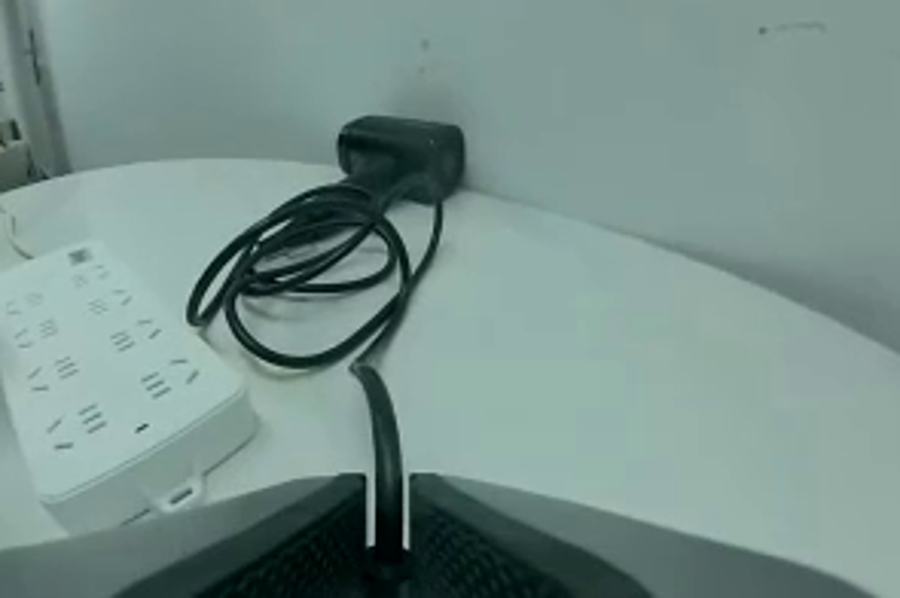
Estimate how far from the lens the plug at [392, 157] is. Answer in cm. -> Approximately 42.1 cm.
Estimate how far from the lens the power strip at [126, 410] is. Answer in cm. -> Approximately 16.7 cm.
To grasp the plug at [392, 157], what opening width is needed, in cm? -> The plug at [392, 157]: about 7.3 cm.
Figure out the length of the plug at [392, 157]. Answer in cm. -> close to 12.7 cm
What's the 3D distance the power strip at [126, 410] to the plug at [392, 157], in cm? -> Close to 31.6 cm.
